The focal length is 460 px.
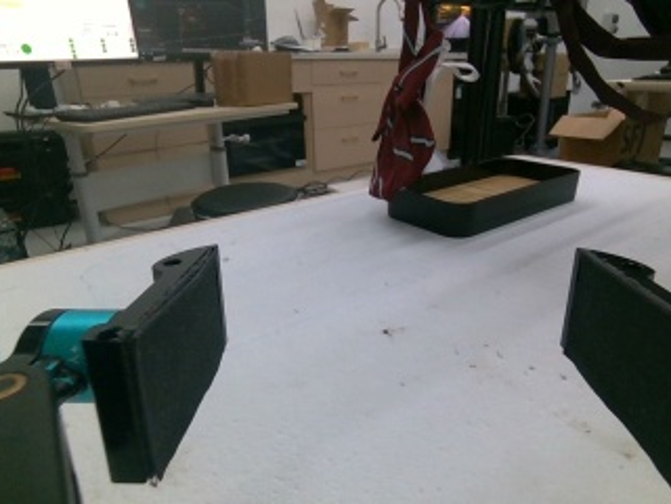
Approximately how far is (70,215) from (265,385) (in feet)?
8.301

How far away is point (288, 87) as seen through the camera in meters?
1.708

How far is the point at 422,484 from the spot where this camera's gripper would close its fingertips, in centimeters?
8.7

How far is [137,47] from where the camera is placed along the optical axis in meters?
1.601

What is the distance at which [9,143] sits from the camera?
6.986 ft

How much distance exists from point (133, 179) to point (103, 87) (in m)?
0.713

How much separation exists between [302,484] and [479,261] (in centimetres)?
22.0

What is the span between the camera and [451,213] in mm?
369

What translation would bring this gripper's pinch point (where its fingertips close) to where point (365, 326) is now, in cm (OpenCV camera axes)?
(0.4, 3.4, 14.0)

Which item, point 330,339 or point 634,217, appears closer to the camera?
point 330,339

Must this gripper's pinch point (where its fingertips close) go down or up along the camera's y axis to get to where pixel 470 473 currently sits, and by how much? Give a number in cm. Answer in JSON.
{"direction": "down", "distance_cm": 7.1}

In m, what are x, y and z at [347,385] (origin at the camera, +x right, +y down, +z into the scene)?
(0.006, 0.061, 0.208)

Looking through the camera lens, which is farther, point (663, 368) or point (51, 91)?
point (51, 91)

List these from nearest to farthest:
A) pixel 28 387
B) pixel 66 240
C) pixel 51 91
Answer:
pixel 28 387
pixel 51 91
pixel 66 240

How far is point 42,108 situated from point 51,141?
2.608ft

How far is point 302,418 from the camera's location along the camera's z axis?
0.620 ft

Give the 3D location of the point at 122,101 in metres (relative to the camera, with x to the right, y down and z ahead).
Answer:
(-1.036, -0.732, 2.247)

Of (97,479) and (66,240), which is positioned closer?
(97,479)

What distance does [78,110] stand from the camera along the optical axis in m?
1.371

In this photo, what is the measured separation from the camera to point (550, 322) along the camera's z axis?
0.249 meters

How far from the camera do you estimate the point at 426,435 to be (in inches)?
6.98

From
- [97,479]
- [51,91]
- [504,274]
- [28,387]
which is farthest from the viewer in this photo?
[51,91]

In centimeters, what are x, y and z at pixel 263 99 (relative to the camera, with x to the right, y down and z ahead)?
(-25.7, -54.3, 163.5)

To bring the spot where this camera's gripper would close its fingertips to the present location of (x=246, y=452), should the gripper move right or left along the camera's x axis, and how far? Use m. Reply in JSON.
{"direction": "left", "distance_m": 0.047}

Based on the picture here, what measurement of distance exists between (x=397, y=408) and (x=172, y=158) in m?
1.877

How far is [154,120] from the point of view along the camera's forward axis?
4.358 feet

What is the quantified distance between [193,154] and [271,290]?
179.3cm
